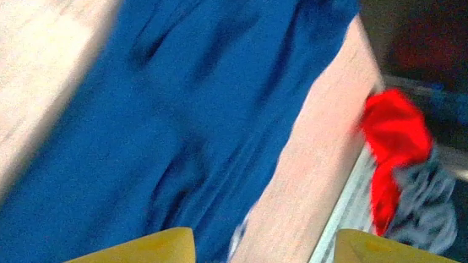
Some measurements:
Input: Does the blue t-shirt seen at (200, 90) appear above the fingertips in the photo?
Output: yes
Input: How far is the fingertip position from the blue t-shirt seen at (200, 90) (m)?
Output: 0.165 meters
